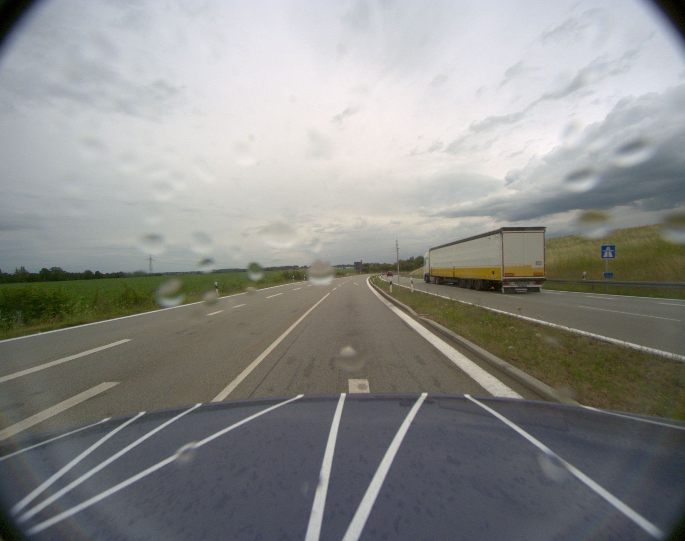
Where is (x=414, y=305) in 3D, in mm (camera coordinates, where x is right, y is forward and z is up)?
(3220, 10996, -1458)

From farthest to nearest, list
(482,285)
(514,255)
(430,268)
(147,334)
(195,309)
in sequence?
(430,268) → (482,285) → (514,255) → (195,309) → (147,334)

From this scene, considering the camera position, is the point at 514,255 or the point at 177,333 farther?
the point at 514,255

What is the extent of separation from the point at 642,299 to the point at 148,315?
2349cm

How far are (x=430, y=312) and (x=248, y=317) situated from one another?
22.3 ft

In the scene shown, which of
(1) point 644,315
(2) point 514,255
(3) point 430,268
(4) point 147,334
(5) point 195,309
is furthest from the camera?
(3) point 430,268

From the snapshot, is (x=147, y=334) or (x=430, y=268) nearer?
(x=147, y=334)

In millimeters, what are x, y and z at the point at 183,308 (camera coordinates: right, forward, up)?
(-8083, 12121, -1779)

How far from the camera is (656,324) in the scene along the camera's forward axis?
6.68 metres

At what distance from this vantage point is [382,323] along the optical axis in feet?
24.6

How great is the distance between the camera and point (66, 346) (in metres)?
5.83

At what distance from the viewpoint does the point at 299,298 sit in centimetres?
1475

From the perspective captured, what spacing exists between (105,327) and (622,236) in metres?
49.9

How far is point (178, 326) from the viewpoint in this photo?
757cm

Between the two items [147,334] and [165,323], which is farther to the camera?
[165,323]

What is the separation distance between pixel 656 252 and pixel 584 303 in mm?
20054

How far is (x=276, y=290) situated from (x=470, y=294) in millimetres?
15434

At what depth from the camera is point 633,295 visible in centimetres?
1314

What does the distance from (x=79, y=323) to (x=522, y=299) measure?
19158mm

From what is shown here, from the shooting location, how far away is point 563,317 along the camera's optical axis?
7905mm

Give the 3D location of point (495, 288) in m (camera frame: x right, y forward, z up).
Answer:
(9.97, 15.80, -1.03)

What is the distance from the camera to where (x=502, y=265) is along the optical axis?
14.4 meters

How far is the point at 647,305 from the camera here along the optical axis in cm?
1008
